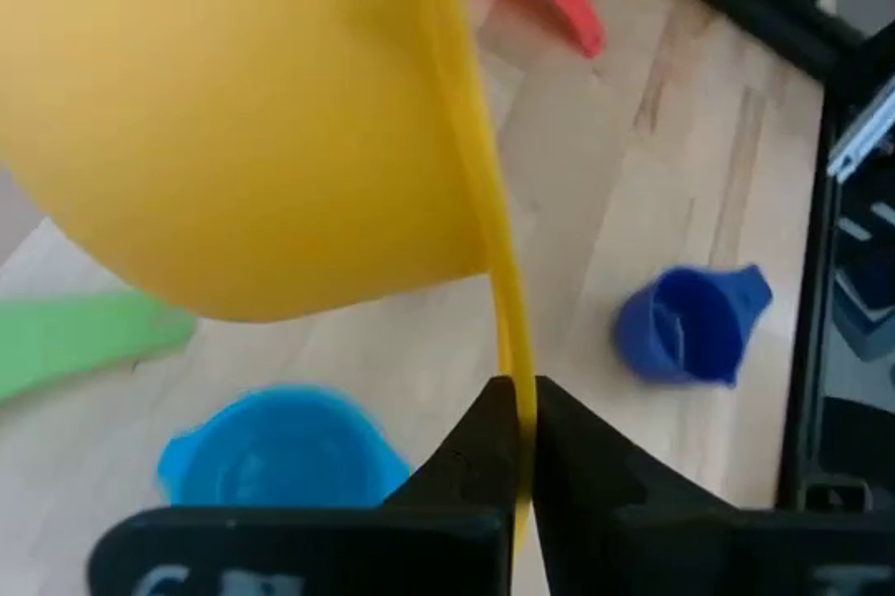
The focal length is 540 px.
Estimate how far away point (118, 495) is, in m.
0.245
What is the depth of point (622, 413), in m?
0.351
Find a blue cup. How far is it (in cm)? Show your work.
Location: (688, 317)
Edges: (617, 320), (753, 326)
Size in the image = sqrt((753 - 617)^2 + (326 - 320)^2) = 136 px
Actual size: about 8.7 cm
Distance = focal length * actual size / size in the image = 540 * 8.7 / 136 = 34.5 cm
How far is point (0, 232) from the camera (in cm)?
26.1
